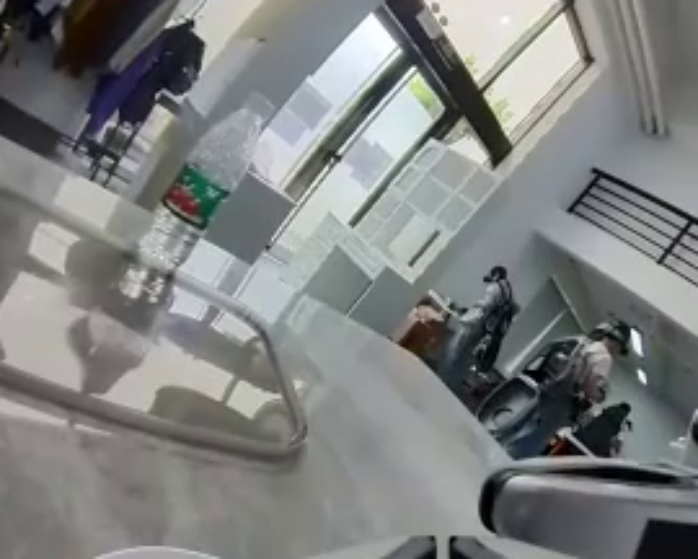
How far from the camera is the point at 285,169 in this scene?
3614 millimetres

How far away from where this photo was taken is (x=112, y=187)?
270.8 centimetres

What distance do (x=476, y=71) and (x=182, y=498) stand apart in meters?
4.705

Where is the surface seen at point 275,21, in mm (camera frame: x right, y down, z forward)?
(-360, -1143, 1650)

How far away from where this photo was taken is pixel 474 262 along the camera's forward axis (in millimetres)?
4773

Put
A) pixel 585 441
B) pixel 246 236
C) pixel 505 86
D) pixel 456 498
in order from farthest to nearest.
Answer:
1. pixel 505 86
2. pixel 585 441
3. pixel 246 236
4. pixel 456 498

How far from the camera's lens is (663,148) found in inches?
171.74

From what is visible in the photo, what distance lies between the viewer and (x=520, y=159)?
432.6 centimetres

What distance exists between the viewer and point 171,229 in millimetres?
458

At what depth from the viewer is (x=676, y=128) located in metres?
4.321

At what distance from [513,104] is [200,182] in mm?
4909

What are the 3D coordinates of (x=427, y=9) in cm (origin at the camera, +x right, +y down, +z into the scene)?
(62.2, -254.6, 331.1)

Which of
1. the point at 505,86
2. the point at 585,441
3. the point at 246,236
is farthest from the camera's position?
the point at 505,86

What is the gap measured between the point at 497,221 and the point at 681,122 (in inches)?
130.66

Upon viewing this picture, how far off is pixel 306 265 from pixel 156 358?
3.075 meters

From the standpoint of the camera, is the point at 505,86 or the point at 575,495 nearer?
the point at 575,495

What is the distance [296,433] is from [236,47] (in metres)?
2.175

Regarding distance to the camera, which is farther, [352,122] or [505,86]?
[505,86]

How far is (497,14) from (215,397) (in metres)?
4.821

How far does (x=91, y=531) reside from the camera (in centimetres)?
16.4

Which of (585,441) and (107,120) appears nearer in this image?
(107,120)

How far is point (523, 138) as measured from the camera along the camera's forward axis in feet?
14.603

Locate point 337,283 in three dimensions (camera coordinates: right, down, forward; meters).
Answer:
(-0.098, 0.030, 3.256)
